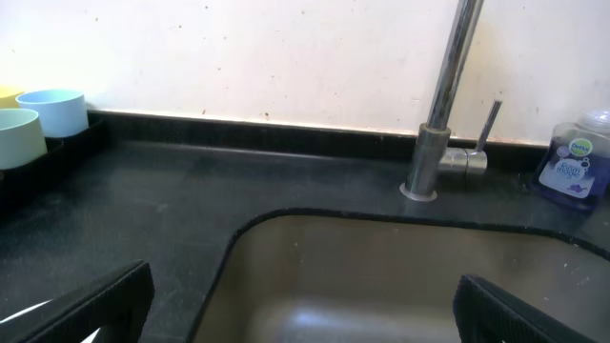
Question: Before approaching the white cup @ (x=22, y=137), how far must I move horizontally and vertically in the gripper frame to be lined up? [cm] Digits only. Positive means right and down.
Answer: (-33.0, 5.6)

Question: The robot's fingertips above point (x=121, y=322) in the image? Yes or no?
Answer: Yes.

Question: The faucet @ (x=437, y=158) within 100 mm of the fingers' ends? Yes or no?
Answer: No.

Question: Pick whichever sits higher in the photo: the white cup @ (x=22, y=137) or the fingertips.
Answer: The white cup @ (x=22, y=137).

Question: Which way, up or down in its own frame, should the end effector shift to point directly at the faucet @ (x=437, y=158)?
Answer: down

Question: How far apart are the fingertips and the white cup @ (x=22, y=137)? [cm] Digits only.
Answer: 42.4

